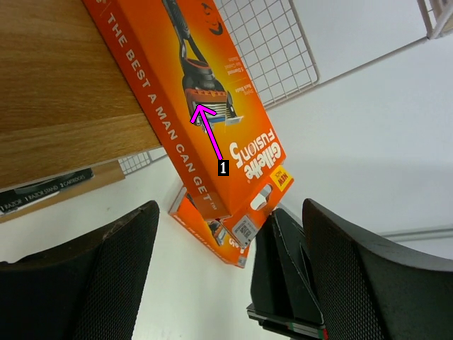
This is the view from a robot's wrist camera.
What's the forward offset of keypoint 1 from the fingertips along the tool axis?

I'd say 6 centimetres.

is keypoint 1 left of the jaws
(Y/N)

Y.

